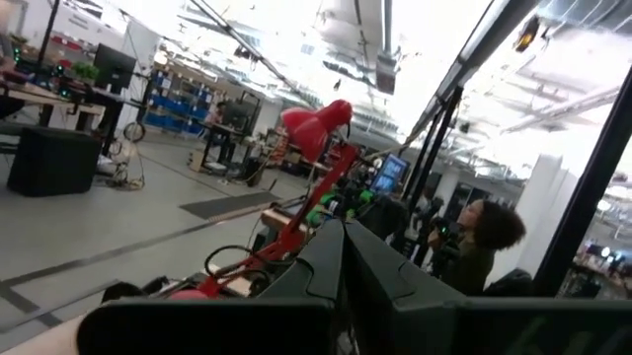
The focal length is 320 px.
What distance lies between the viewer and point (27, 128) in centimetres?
274.8

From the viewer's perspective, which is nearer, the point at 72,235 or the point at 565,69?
the point at 72,235

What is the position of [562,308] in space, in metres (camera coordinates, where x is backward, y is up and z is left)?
(-0.035, -0.014, -0.027)

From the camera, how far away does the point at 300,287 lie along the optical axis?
0.06 meters

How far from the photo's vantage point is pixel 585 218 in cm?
58.7

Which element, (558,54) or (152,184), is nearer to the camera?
(558,54)

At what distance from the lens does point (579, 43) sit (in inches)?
112.37

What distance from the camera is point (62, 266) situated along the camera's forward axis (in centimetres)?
206.7

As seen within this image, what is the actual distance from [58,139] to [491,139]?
5315mm

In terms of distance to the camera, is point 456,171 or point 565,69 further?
point 456,171

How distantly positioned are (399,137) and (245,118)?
2.66m

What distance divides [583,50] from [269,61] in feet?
13.83

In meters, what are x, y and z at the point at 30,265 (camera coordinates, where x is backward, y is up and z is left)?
(-1.970, -0.535, 1.793)

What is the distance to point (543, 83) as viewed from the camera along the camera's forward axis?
3662mm

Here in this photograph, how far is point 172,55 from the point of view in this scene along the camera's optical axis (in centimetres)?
538.2

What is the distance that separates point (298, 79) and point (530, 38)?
350.4 cm

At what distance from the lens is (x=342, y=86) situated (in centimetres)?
534.0

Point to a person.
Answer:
(485, 242)
